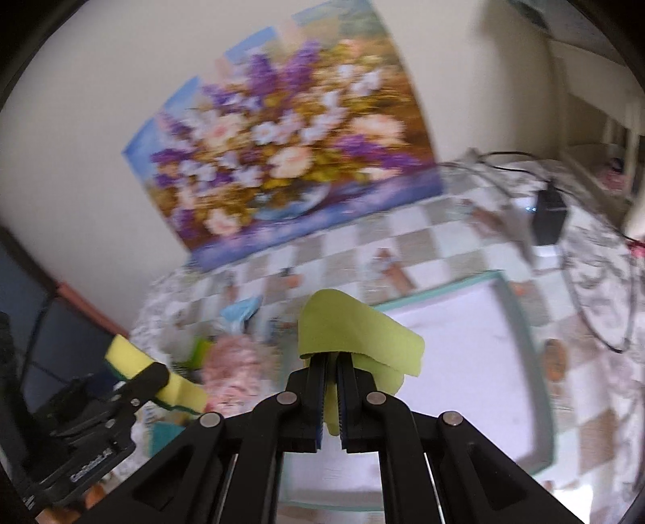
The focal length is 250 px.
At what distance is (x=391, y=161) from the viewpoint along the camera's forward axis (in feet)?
1.22

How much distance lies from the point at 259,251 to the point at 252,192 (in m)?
0.14

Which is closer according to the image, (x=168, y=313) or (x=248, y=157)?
(x=248, y=157)

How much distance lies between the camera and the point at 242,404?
1.071 feet

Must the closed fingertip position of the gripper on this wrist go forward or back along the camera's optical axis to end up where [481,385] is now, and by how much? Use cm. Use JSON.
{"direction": "forward", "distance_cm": 8.3}

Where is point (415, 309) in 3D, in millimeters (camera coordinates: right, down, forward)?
(110, 32, 296)

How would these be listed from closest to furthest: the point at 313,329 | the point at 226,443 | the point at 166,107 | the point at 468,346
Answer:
1. the point at 226,443
2. the point at 313,329
3. the point at 468,346
4. the point at 166,107

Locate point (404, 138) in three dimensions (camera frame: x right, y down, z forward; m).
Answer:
(0.128, -0.238, 0.342)

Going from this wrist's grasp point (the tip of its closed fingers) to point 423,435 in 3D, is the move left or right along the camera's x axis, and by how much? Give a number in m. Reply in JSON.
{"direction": "right", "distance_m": 0.028}

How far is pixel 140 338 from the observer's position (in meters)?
0.60

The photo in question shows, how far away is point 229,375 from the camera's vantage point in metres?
0.33

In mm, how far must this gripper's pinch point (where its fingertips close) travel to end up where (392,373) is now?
43

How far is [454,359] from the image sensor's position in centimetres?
24.3

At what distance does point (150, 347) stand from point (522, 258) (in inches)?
32.71

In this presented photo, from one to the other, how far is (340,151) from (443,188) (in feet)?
0.63

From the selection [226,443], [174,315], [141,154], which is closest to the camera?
[226,443]

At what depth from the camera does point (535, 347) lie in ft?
0.59

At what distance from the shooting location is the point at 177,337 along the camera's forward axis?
498 mm

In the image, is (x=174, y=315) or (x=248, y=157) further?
(x=174, y=315)

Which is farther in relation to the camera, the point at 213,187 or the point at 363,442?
the point at 213,187

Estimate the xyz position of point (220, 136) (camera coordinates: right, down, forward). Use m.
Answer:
(-0.196, -0.270, 0.366)

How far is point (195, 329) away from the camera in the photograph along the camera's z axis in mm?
484

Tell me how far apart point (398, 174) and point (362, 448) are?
41.7 cm

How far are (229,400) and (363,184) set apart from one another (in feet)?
1.36

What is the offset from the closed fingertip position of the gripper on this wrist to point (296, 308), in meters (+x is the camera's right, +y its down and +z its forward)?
(-0.049, 0.003, 0.261)

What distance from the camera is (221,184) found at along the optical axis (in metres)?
0.43
